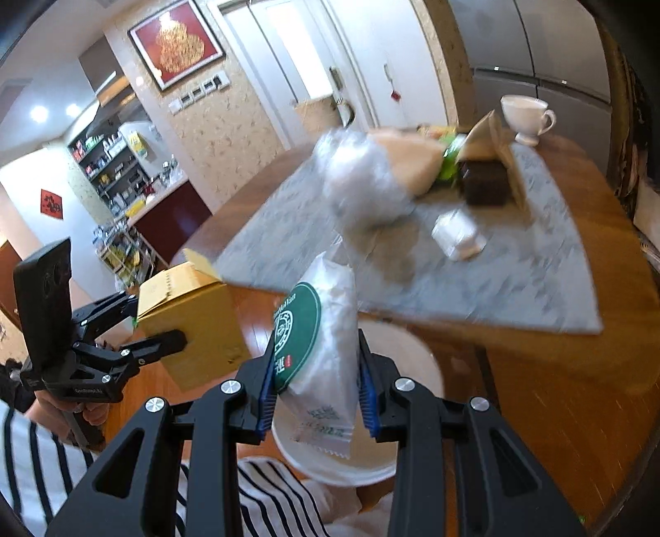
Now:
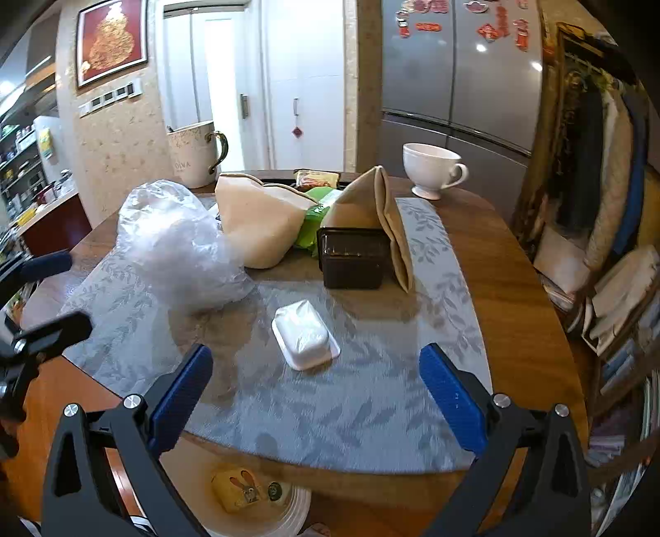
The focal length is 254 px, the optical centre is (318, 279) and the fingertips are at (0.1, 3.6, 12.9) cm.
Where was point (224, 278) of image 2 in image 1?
[396, 197]
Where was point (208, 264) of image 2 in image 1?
[385, 187]
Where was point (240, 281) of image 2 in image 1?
[406, 201]
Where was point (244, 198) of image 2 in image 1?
[395, 144]
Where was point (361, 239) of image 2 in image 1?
[487, 167]
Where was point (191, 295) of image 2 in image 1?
[373, 210]
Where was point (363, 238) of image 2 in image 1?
[489, 166]
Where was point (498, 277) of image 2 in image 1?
[590, 205]
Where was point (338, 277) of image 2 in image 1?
[475, 196]
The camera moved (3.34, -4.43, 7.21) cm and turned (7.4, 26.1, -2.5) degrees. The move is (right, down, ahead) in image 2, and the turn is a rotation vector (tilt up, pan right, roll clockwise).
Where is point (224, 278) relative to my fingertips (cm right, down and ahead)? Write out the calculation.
In image 1: (396, 197)
Lens distortion: too large to triangulate
Depth ≈ 16.5 cm
Right of the camera ≈ -6.4 cm
Down from the camera ≈ -0.1 cm
Offset = (right, down, depth) - fingertips = (-6.4, -0.1, 16.5) - (0.1, 3.6, 12.9) = (-6.5, -3.7, 3.6) cm
Would closing now pinch that exact spot? no
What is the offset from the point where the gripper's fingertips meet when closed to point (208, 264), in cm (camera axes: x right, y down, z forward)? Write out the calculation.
In image 1: (385, 187)
Lens distortion: too large to triangulate
Depth ≈ 15.0 cm
Right of the camera ≈ -7.0 cm
Down from the camera ≈ -0.9 cm
Offset = (right, down, depth) - fingertips = (-7.0, -0.9, 15.0) - (0.1, 3.6, 12.9) = (-7.1, -4.5, 2.1) cm
Would closing now pinch that exact spot? no
